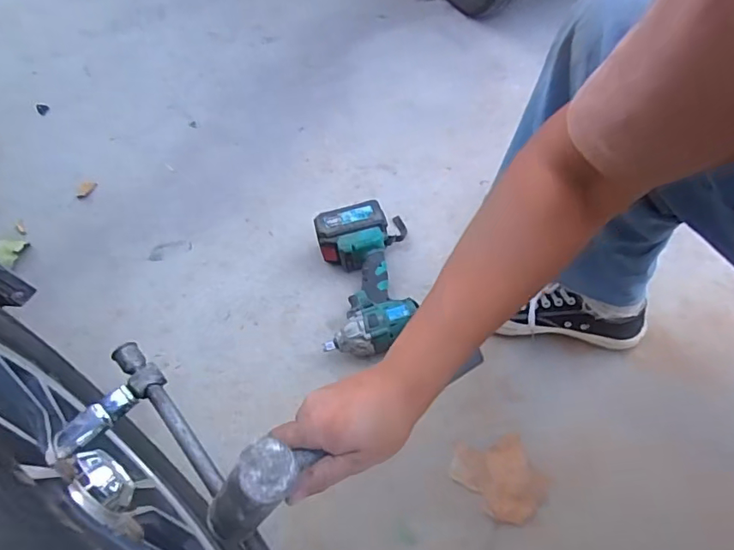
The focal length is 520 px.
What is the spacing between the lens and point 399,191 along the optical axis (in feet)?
3.217

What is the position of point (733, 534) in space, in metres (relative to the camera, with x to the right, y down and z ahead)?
(0.402, 0.285, 0.573)

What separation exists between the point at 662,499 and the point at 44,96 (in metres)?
1.479

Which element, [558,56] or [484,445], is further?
[484,445]

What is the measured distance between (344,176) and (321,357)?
413mm

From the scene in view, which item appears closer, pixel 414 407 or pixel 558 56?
pixel 414 407

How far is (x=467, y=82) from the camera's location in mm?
1162

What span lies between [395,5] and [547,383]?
1.124 m

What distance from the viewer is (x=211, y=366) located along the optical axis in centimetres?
79.0

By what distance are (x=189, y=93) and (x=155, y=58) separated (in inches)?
7.27

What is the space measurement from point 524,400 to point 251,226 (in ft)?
1.861

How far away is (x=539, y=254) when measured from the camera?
37.6 centimetres

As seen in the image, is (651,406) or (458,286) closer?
(458,286)

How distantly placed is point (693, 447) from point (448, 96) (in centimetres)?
81.9

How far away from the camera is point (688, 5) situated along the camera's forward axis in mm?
232

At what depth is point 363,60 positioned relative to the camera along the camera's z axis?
1278 millimetres

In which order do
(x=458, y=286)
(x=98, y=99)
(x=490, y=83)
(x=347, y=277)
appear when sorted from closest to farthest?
(x=458, y=286) < (x=347, y=277) < (x=490, y=83) < (x=98, y=99)

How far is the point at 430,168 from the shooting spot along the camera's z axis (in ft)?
3.337

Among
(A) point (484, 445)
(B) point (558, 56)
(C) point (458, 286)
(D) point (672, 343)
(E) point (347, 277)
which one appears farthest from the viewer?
(E) point (347, 277)

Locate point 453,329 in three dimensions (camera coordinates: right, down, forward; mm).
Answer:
(65, 41, 395)

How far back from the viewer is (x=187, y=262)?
36.50 inches

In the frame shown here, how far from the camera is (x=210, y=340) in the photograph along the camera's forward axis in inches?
32.28

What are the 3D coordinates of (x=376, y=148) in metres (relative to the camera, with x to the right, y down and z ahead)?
(0.020, -0.258, 1.065)
